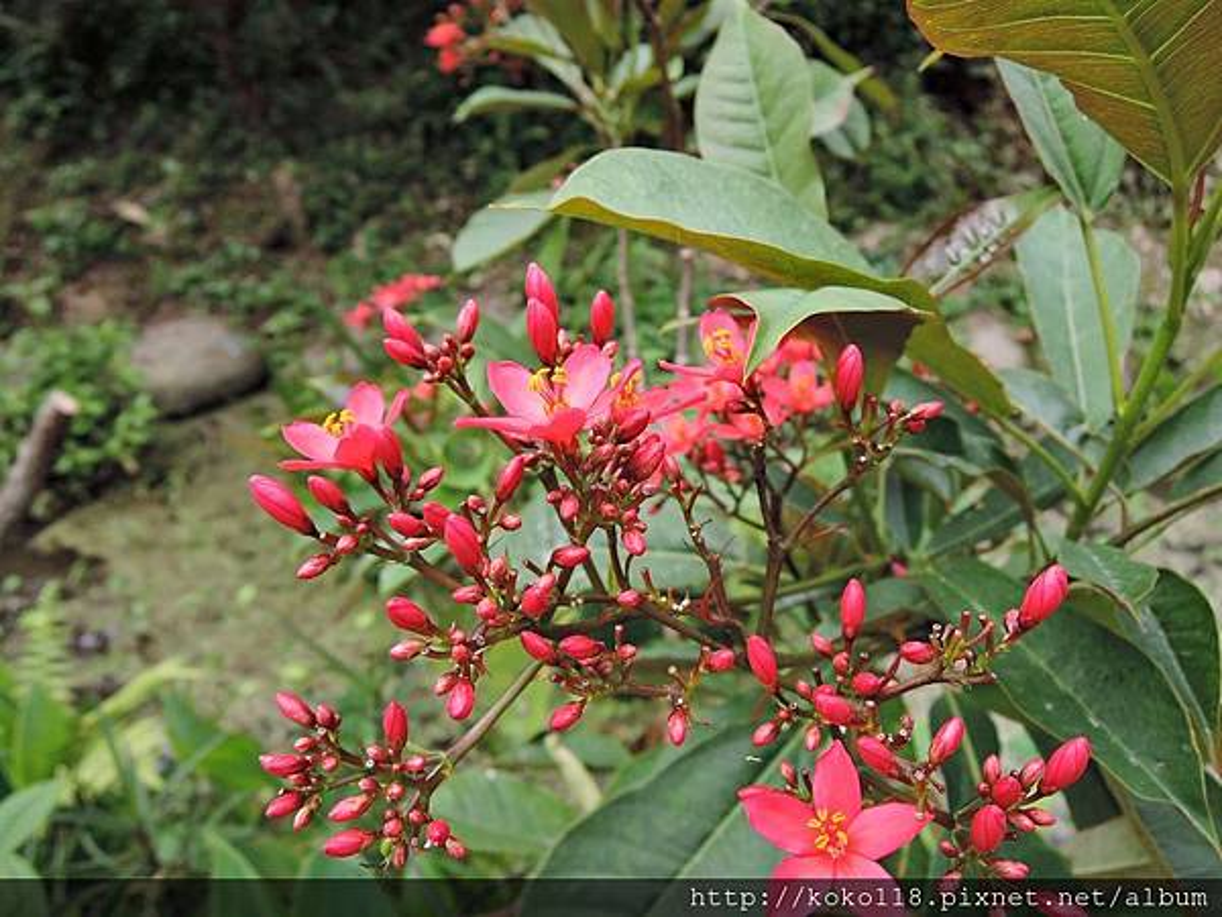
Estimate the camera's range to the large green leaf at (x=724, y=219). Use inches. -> 11.7 in
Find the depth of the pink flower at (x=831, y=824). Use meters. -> 0.269 m
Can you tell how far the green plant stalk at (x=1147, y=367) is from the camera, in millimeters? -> 331 mm
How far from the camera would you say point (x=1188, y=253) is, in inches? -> 12.3 in
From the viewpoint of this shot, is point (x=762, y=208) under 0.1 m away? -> no
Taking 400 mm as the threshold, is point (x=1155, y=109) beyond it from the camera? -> no
